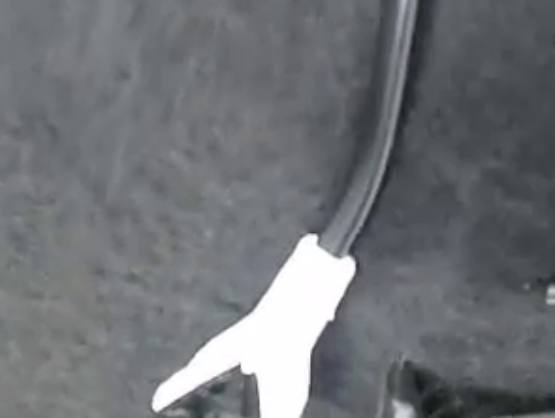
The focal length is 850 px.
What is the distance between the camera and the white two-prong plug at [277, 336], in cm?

It's roughly 13.5 cm from the lens.

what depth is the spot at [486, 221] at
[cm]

I'd estimate 13.0 cm.

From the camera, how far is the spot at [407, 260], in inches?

It's roughly 5.3 in from the lens.

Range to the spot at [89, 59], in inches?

About 4.7 in from the camera.

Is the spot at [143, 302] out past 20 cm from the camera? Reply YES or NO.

NO

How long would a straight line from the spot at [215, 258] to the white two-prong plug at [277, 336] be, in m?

Looks like 0.016 m.

